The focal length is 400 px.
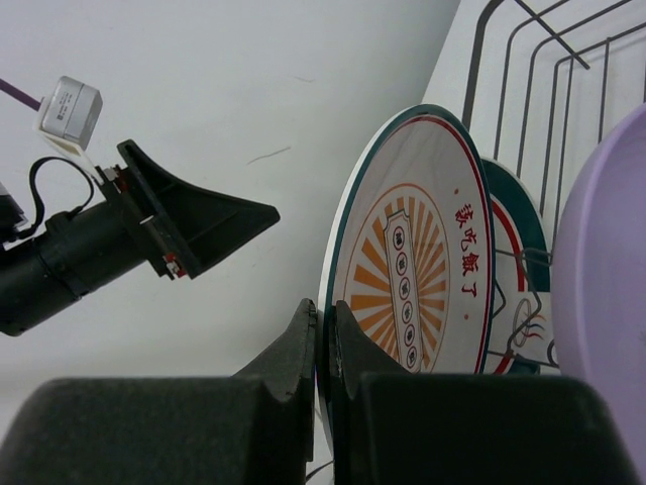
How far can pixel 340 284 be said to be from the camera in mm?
151

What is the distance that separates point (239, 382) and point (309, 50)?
656mm

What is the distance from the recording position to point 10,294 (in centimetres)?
26.3

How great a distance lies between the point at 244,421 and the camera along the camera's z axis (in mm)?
34

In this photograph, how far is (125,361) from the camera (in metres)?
0.629

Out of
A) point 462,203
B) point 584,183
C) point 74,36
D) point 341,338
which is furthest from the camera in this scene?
point 74,36

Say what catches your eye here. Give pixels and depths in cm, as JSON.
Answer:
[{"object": "purple plate", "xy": [606, 293], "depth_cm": 14.7}, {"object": "printed plate", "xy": [414, 274], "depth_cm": 20.4}]

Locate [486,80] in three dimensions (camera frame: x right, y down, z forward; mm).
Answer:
(196, -205, 489)

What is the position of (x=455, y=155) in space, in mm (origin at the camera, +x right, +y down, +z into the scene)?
(68, -48, 211)

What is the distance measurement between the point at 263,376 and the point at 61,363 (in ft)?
2.175

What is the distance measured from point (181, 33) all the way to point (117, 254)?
1.267ft

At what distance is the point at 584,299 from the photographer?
13.8 centimetres

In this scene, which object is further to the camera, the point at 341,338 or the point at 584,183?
the point at 584,183

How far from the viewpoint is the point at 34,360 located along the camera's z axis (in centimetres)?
57.8

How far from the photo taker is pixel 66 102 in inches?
9.98

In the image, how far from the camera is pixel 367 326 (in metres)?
0.174

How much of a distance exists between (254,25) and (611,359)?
1.947 feet

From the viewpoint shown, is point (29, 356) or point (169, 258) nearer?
point (169, 258)
